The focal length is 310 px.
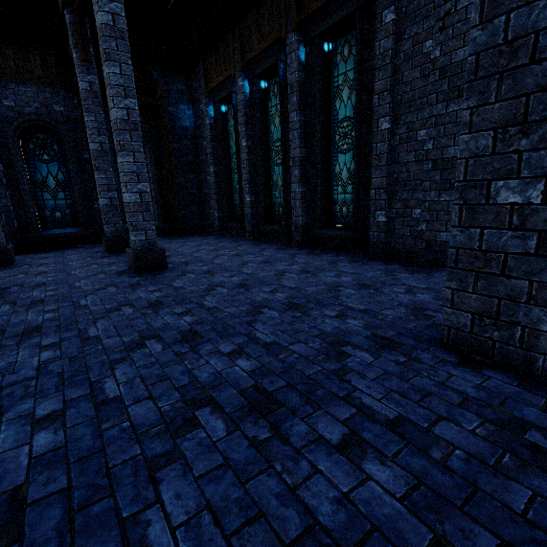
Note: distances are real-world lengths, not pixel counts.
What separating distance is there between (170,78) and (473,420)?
53.4 ft

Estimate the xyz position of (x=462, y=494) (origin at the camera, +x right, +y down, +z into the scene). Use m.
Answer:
(0.94, 1.10, 1.47)

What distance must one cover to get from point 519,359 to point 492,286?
0.61 meters

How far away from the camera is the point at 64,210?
12706 millimetres

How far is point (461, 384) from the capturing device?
92.1 inches

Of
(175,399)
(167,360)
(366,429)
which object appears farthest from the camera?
(167,360)

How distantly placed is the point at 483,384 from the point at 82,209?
14.1 m

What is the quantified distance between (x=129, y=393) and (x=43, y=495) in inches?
34.8

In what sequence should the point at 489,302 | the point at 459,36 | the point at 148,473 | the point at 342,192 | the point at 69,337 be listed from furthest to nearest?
the point at 342,192
the point at 459,36
the point at 69,337
the point at 489,302
the point at 148,473

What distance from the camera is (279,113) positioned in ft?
33.3

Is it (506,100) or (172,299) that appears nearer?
(506,100)

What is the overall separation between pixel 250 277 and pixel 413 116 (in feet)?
14.9

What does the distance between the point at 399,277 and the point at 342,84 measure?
215 inches

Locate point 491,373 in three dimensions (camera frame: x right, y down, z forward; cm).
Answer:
(180, 82, 247)

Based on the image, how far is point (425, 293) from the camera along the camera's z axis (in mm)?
4558

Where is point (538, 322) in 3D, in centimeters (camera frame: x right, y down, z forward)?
(201, 37, 227)

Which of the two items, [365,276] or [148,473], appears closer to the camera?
[148,473]

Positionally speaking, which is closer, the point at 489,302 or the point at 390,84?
the point at 489,302

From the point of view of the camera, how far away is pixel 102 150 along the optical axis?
9.62 meters

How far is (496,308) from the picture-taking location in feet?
8.17

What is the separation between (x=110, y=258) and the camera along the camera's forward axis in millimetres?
9245

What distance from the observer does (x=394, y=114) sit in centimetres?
642

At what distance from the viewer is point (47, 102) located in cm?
1160
